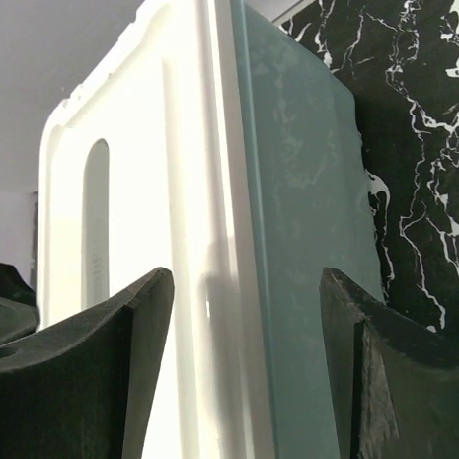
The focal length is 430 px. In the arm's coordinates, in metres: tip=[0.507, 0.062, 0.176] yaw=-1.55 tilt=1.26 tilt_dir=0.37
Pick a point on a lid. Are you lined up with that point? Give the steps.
Lid: pixel (144, 209)
Where the gripper would land if lowered straight down: (445, 295)
Gap right in the image ≈ -0.072 m
Gap up in the image ≈ 0.040 m
Image right, in the arm's axes = (cos(yaw), sin(yaw)) = (cos(-1.55), sin(-1.55)) = (0.021, -1.000)
Image up, in the arm's axes = (-sin(yaw), cos(yaw)) = (1.000, 0.021)
Move = gap right × image right + gap up × image up = -0.072 × (0.021, -1.000) + 0.040 × (1.000, 0.021) = (0.038, 0.073) m
New position = tip + move = (0.507, 0.062) + (0.038, 0.073) = (0.545, 0.135) m
Distance to move = √(0.038² + 0.073²) = 0.082 m
Lined up (within 0.02 m)? 0.082 ≥ 0.02, so no
